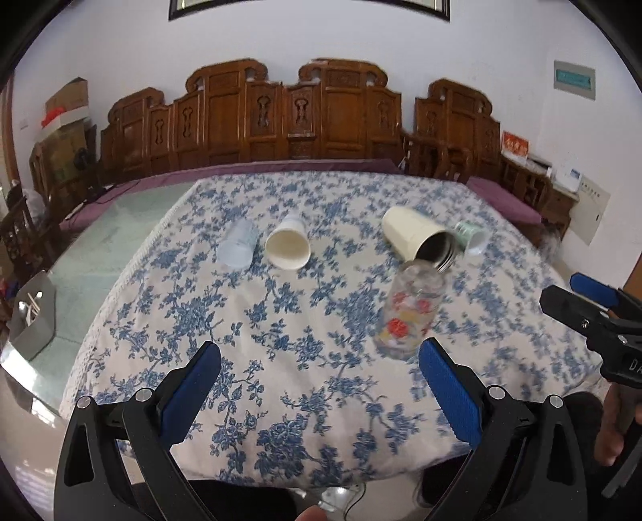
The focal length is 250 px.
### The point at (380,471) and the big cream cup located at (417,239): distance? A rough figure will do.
About 304 mm

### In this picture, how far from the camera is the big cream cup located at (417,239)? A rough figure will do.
About 342 mm

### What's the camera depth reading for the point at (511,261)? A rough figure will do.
About 431 mm

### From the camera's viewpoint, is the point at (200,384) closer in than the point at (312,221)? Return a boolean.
True

